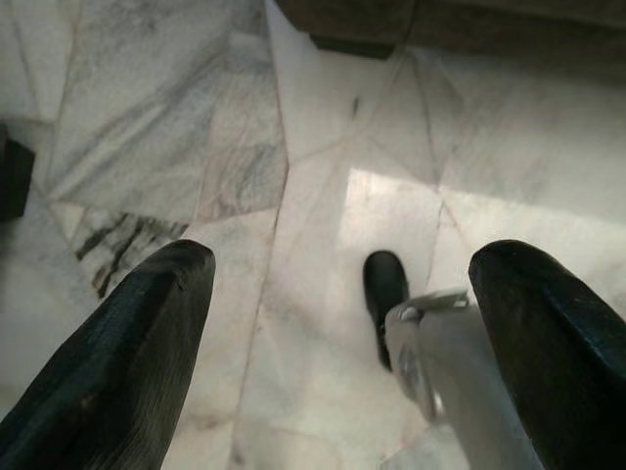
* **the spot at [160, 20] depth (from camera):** 68.9 cm.
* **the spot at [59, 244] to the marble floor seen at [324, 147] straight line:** 49.3 cm.
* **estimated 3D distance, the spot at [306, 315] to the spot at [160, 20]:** 56.7 cm.
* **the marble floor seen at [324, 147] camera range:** 65.8 cm.
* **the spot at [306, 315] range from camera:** 65.7 cm.
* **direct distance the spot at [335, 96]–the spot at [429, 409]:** 50.9 cm.
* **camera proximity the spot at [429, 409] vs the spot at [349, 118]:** The spot at [429, 409].
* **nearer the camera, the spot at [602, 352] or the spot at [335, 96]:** The spot at [602, 352].
